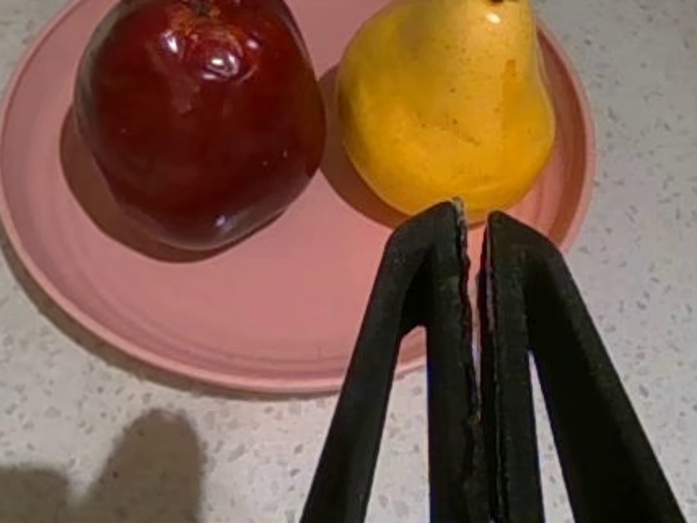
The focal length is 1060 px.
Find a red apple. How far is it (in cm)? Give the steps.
Location: (197, 106)
Edge pixels: (111, 12), (295, 197)
Span in the image = sqrt((295 - 111)^2 + (197 - 12)^2) = 261 px
Real span: about 7.5 cm
Distance from the camera = focal length * real span / span in the image = 1060 * 7.5 / 261 = 30.5 cm
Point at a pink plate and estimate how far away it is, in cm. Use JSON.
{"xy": [241, 318], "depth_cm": 33.4}
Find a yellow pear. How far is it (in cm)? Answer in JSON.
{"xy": [443, 90], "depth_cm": 32.1}
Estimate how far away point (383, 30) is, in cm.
33.3
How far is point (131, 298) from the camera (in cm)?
33.2
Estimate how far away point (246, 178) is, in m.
0.304
